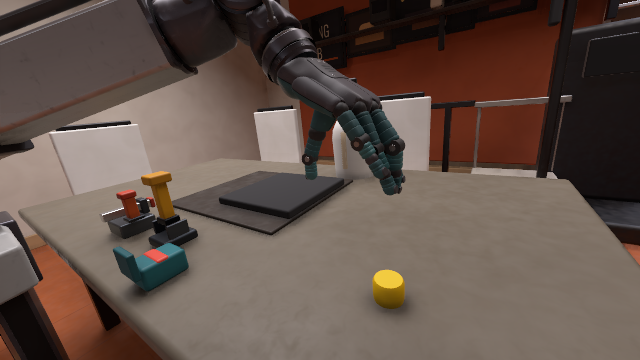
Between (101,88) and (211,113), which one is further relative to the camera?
(211,113)

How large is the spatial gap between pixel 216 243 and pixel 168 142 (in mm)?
3261

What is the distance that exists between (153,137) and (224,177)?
246.5 centimetres

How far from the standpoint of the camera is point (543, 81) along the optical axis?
255.7cm

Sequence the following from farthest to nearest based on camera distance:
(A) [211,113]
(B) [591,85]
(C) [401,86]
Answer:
(A) [211,113] → (C) [401,86] → (B) [591,85]

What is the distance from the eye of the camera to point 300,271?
1.750 ft

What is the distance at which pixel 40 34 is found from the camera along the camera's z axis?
0.812 feet

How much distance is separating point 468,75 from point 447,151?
972mm

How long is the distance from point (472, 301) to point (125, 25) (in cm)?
60.3

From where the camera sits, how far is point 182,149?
11.504 feet

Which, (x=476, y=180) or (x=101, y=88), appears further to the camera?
(x=476, y=180)

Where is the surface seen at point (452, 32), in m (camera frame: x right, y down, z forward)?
(1.479, -1.647, 2.769)

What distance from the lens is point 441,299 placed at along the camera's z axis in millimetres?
426

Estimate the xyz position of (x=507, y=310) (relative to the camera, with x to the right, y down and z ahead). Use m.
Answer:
(0.297, 0.207, 0.393)

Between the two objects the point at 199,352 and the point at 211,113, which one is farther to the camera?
the point at 211,113

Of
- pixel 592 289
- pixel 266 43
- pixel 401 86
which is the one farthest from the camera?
pixel 401 86

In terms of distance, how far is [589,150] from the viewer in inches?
76.58

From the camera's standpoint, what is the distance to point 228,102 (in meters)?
4.055

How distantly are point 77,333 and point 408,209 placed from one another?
73.84 inches

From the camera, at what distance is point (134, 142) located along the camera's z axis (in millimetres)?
2022

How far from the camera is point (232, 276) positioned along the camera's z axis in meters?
0.538

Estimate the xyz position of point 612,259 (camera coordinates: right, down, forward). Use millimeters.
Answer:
(568, 154, 482)

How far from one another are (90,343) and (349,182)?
1588mm
